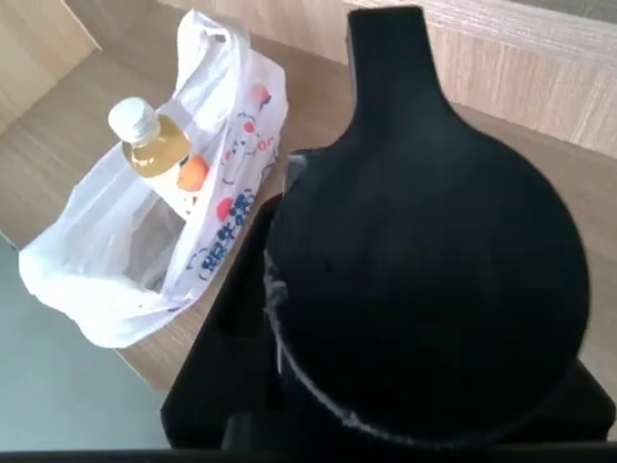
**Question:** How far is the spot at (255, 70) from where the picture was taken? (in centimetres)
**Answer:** Around 45.9 cm.

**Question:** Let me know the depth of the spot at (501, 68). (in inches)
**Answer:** Around 16.3 in.

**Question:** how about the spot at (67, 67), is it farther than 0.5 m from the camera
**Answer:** Yes.

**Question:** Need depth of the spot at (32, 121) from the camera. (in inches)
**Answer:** Around 27.2 in.

